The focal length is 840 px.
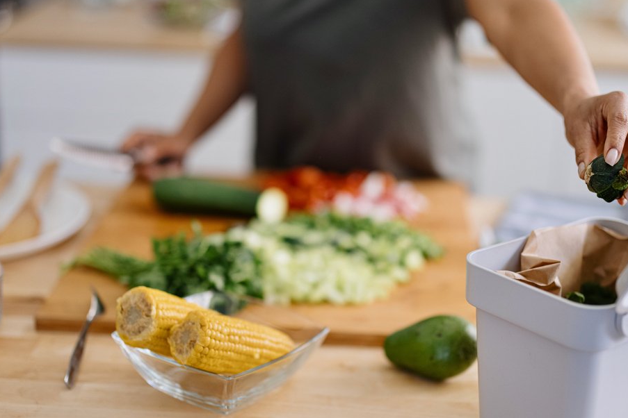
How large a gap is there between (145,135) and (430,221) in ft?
2.21

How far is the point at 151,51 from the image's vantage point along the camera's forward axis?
113 inches

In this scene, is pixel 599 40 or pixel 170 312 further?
pixel 599 40

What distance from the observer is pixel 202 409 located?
100 cm

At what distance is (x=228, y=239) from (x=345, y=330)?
0.26 metres

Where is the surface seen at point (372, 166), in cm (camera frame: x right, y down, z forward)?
(13, -9, 186)

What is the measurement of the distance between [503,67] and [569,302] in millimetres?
2104

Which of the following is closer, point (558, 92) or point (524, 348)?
point (524, 348)

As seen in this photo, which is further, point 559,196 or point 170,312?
point 559,196

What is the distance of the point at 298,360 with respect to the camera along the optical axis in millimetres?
1011

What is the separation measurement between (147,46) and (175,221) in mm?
1401

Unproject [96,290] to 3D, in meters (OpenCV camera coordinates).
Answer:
(-0.32, 0.12, 1.26)

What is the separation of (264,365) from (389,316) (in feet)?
1.06

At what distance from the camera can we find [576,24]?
321cm

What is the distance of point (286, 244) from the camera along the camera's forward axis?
142 cm

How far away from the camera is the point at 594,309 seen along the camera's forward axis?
2.58 feet

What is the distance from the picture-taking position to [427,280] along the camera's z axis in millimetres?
1348

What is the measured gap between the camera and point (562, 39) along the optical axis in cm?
116

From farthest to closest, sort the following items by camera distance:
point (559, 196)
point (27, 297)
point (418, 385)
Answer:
point (559, 196) > point (27, 297) > point (418, 385)

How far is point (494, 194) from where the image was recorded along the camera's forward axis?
3.01 meters

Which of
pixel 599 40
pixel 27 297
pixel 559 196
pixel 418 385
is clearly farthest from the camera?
pixel 599 40

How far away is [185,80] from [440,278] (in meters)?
1.80

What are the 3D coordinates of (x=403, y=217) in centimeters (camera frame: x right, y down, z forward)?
(17, 2, 160)
